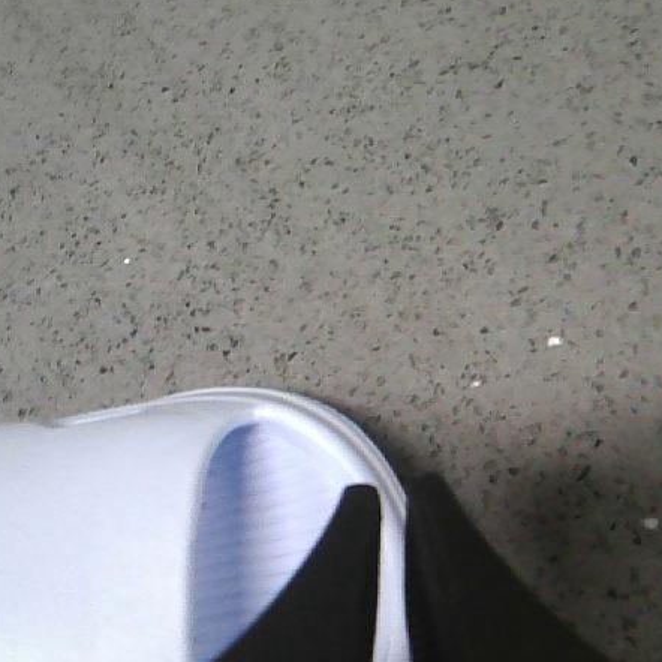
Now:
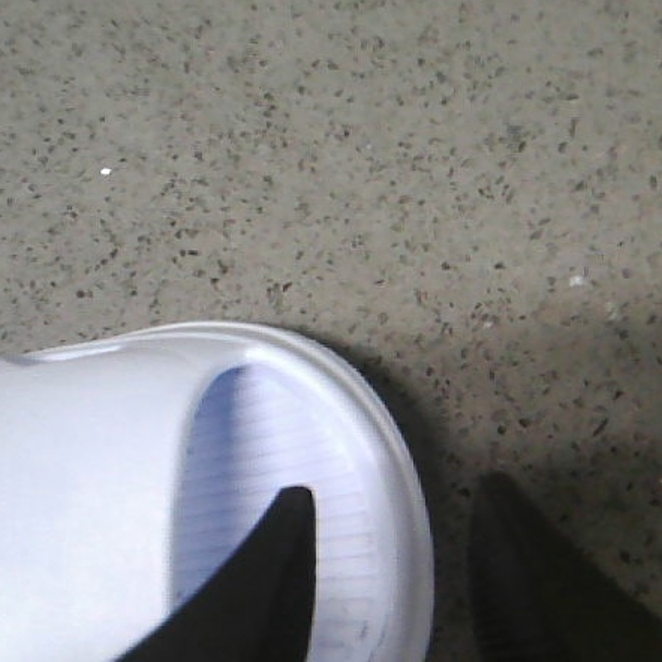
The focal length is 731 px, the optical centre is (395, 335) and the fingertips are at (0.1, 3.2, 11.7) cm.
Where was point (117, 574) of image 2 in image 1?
[137, 619]
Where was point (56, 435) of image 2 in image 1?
[82, 488]
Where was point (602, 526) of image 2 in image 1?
[590, 565]
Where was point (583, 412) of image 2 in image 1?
[567, 460]
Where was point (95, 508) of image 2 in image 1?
[118, 558]
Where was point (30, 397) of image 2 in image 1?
[59, 457]
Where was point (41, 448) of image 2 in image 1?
[68, 501]
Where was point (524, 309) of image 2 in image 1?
[509, 368]
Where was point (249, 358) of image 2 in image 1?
[258, 416]
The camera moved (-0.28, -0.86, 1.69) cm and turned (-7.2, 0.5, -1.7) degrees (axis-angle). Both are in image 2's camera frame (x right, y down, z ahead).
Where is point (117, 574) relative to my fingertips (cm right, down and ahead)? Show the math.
In image 1: (137, 619)
Lens distortion: small
With the camera's turn undone = (137, 619) rotated by (7.2, -0.5, 1.7) degrees = (133, 511)
Disparity in y = 511 − 574 = -63 px
Pixels from centre = 511 − 335 = 176 px
Depth = (focal length × move down − pixels from centre × move ahead) ÷ disparity = (731 × (-0.86) − 176 × 1.69) ÷ (-63) = (-628.66 − 297.44) ÷ (-63) = -926.1 ÷ (-63) = 14.7 cm
Right of the camera = (x − centre x) × depth ÷ focal length = (117 − 395) × 14.7 ÷ 731 = -5.6 cm
Down from the camera = (y − centre y) × depth ÷ focal length = (574 − 335) × 14.7 ÷ 731 = 4.8 cm
From the fingertips = (right, down, depth) − fingertips = (-5.6, 4.8, 14.7) − (0.1, 3.2, 11.7) = (-5.7, 1.6, 3.0) cm
Between the fingers? no
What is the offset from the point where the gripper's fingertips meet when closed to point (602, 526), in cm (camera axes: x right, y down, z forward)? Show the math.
In image 1: (590, 565)
Lens distortion: small
With the camera's turn undone = (590, 565) rotated by (7.2, -0.5, 1.7) degrees = (572, 472)
Disparity in y = 472 − 526 = -54 px
Pixels from centre = 472 − 335 = 137 px
Depth = (focal length × move down − pixels from centre × move ahead) ÷ disparity = (731 × (-0.86) − 137 × 1.69) ÷ (-54) = (-628.66 − 231.53) ÷ (-54) = -860.19 ÷ (-54) = 15.9 cm
Right of the camera = (x − centre x) × depth ÷ focal length = (602 − 395) × 15.9 ÷ 731 = 4.5 cm
Down from the camera = (y − centre y) × depth ÷ focal length = (526 − 335) × 15.9 ÷ 731 = 4.2 cm
From the fingertips = (right, down, depth) − fingertips = (4.5, 4.2, 15.9) − (0.1, 3.2, 11.7) = (4.4, 1.0, 4.2) cm
Between the fingers? no
